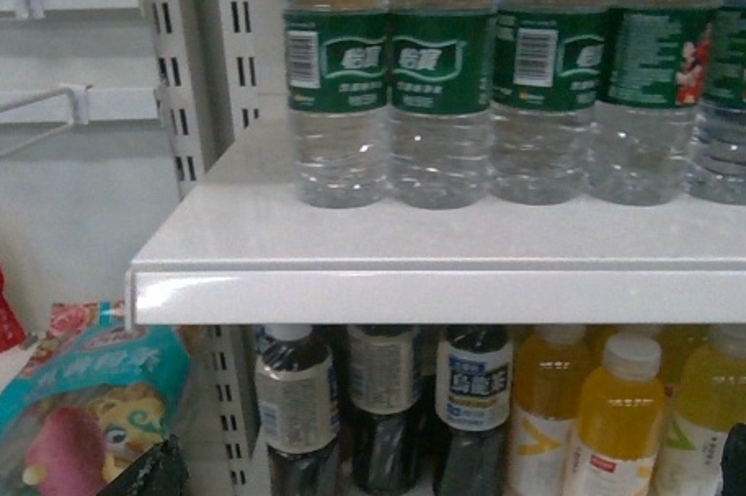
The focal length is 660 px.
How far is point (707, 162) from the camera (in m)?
0.423
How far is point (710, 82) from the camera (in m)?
0.403
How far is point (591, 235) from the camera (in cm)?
38.3
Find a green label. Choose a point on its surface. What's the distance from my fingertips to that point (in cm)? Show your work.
Where the fingertips would meet: at (447, 467), depth ≈ 10.0 cm
Green label: at (443, 51), depth ≈ 37.1 cm
Forward = object depth − fingertip depth = 37.1 − 10.0 = 27.1 cm
Right of the fingertips ≈ 2.1 cm
Down from the fingertips ≈ -17.5 cm
Straight-line distance = √(forward² + right² + down²) = √(27.1² + 2.1² + (-17.5)²) = 32.3 cm
